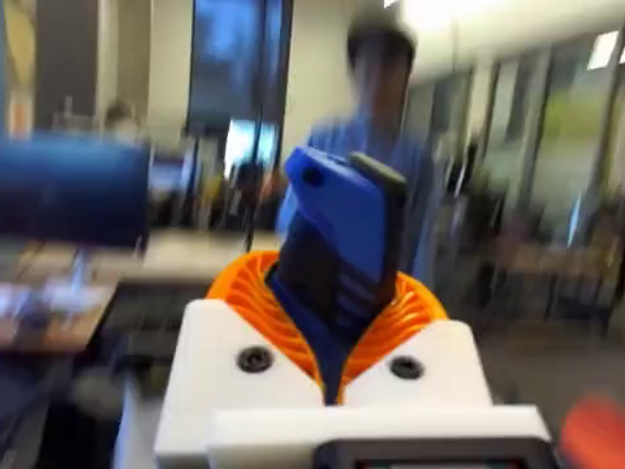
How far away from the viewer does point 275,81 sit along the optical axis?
5.193 meters

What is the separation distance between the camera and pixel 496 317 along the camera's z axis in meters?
4.487

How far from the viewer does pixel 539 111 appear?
5.213m

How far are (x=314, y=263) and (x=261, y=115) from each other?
5.234m

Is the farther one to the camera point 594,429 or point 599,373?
point 599,373

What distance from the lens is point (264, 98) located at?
5204 mm

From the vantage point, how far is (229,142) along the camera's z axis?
5.074 m

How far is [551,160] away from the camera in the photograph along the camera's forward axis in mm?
5229

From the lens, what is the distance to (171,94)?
194.86 inches

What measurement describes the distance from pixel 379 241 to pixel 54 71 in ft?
12.788

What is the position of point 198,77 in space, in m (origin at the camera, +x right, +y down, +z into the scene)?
(-1.188, -1.642, 4.971)

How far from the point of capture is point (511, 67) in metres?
5.264

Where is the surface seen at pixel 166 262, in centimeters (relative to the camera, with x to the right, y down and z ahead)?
(-63.4, 12.1, 208.0)

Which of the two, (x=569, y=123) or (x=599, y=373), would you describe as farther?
(x=569, y=123)

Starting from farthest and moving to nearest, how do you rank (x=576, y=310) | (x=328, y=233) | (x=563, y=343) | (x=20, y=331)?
(x=576, y=310)
(x=563, y=343)
(x=20, y=331)
(x=328, y=233)

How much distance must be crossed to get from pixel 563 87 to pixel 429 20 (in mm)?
1661

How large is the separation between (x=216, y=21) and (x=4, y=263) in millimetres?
3860

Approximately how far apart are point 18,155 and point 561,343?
4116mm

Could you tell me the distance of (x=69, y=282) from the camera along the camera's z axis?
5.587ft

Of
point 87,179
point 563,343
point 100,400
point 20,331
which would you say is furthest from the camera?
point 563,343

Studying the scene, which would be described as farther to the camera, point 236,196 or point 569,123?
point 569,123

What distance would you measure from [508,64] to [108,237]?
5024 millimetres

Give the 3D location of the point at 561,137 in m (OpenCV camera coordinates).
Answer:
(2.745, -1.071, 5.170)
